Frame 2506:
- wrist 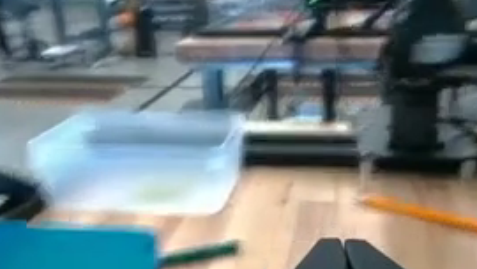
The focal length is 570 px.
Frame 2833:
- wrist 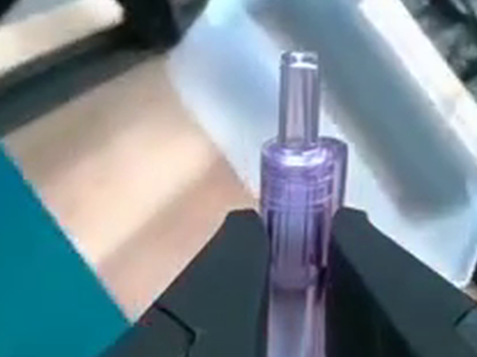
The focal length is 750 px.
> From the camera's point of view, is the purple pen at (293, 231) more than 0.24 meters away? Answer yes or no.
No.
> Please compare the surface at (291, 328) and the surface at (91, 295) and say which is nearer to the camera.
The surface at (291, 328).
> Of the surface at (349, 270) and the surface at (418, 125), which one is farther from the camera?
The surface at (418, 125).
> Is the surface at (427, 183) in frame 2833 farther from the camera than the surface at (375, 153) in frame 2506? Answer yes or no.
No.
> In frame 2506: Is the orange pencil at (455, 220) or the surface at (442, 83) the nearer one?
The orange pencil at (455, 220).
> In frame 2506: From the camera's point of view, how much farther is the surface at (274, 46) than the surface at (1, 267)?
Approx. 1.253 meters.
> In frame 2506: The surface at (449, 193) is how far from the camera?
Approx. 0.545 meters.
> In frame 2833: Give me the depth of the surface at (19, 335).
Approx. 0.255 meters.
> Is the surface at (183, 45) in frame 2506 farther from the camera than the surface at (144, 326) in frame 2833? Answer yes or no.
Yes.
